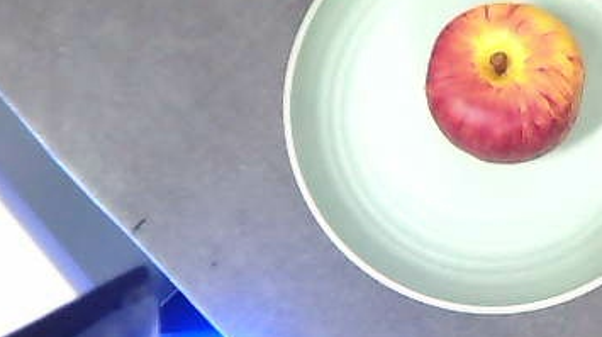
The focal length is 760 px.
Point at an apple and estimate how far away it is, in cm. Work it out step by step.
Location: (506, 63)
Edges: (505, 2), (505, 161)
Size in the image = 161 − 2 = 159 px
Real size ≈ 6.9 cm
Depth = focal length × real size / size in the image = 760 × 6.9 / 159 = 33.0 cm
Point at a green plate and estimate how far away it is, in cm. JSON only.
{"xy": [460, 232], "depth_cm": 37.9}
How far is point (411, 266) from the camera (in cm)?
37.2
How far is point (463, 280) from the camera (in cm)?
36.9
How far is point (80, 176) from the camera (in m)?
0.416
